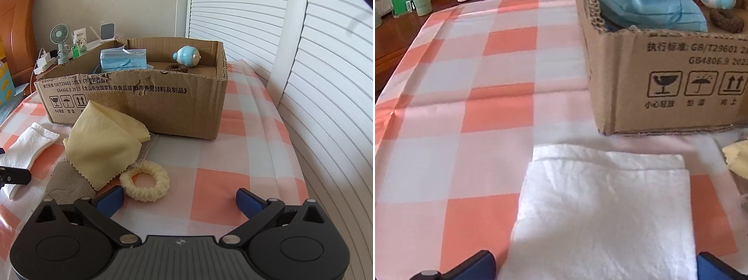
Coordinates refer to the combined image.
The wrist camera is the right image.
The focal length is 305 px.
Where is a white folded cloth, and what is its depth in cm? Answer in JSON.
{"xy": [603, 234], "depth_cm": 15.0}
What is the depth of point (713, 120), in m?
0.200
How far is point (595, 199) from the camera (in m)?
0.160
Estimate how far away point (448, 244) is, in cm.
15.7
